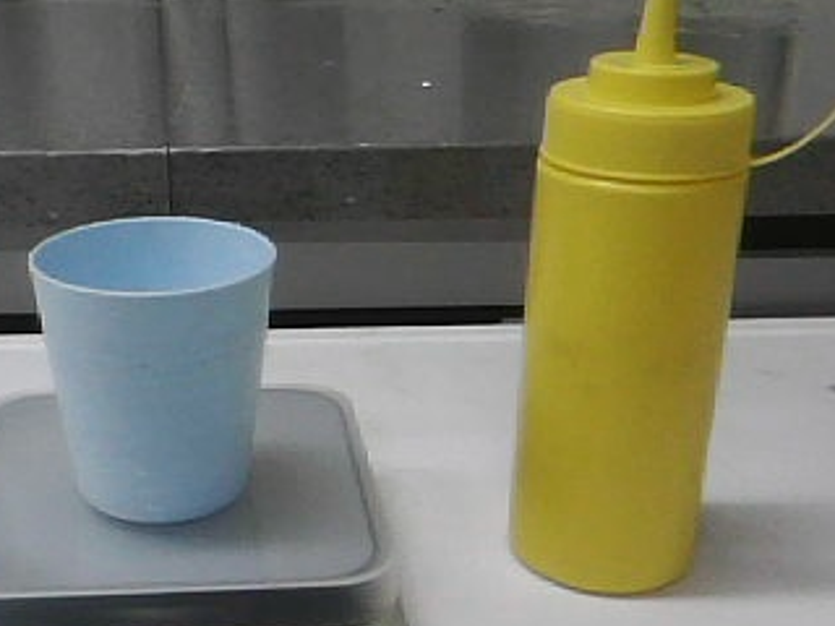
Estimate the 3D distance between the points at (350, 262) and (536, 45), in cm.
73.8
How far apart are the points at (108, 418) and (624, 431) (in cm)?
16.3
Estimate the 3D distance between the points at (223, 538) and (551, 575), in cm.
11.6
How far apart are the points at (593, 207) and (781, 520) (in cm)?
16.9
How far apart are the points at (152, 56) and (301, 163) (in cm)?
64.0
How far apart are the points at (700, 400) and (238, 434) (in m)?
0.148
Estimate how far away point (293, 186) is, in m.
0.635
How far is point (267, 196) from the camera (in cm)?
63.7
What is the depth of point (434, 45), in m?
1.239
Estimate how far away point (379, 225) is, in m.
0.655
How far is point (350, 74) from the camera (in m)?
1.294
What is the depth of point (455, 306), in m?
0.675
